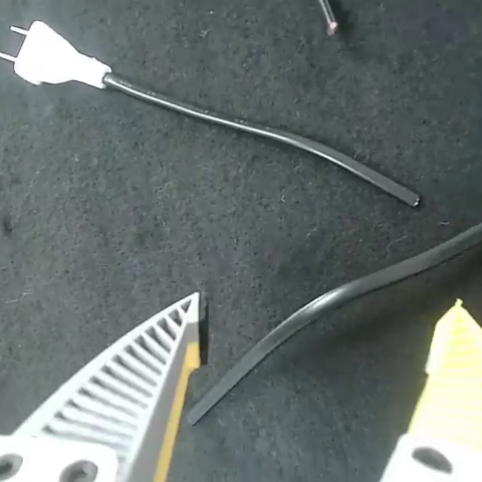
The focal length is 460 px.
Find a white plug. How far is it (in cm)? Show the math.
Location: (47, 59)
Edge pixels: (39, 83), (67, 42)
Size in pixels = sqrt((67 - 39)^2 + (83 - 42)^2) = 50 px
Physical size ≈ 2.1 cm
Depth = focal length * physical size / size in pixels = 460 * 2.1 / 50 = 19.3 cm
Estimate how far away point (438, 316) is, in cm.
14.0
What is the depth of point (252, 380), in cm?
15.4
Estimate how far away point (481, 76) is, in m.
0.146
